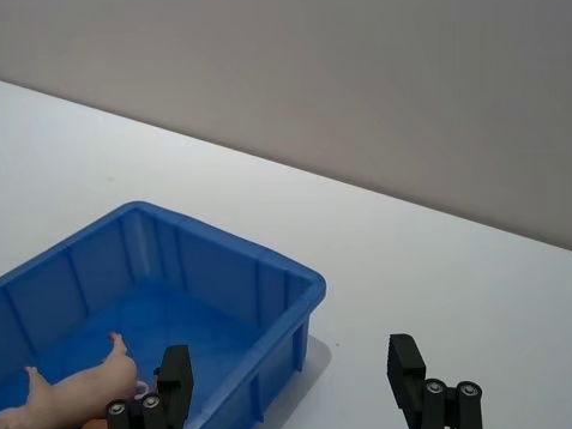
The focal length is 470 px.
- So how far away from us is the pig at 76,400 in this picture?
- 26.5 centimeters
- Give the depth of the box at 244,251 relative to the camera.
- 32.0 centimeters
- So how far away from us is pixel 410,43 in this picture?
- 44.1 centimeters
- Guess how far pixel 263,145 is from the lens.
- 58.7 centimeters
